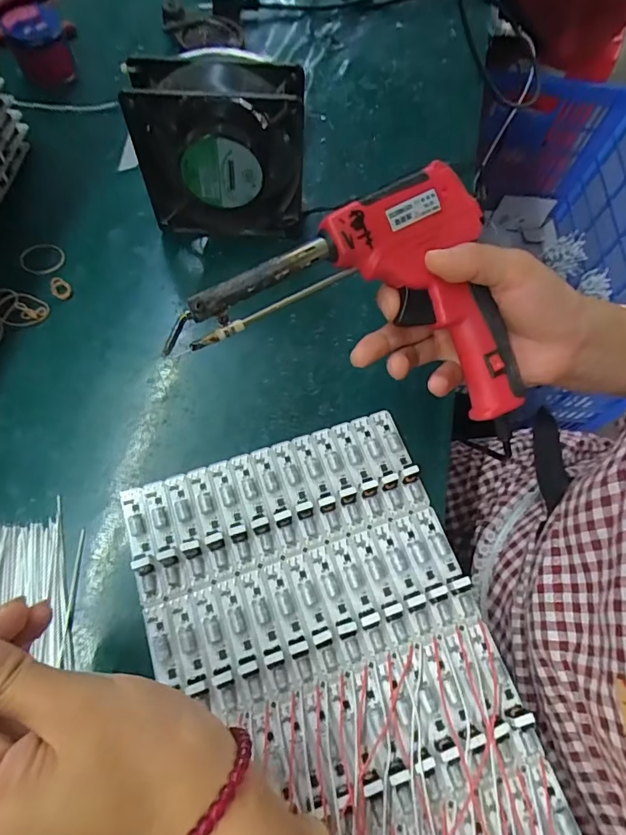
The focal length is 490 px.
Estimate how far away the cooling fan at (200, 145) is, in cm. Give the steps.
Edge pixels: (119, 105), (304, 105)
Actual span ≈ 14.1 cm
Span in the image = 304 - 119 = 185 px
Depth = focal length × actual span / span in the image = 490 × 14.1 / 185 = 37.3 cm
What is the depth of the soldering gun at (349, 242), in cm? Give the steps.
Edge pixels: (162, 350), (510, 350)
Actual span ≈ 20.3 cm
Span in the image = 510 - 162 = 348 px
Depth = focal length × actual span / span in the image = 490 × 20.3 / 348 = 28.6 cm
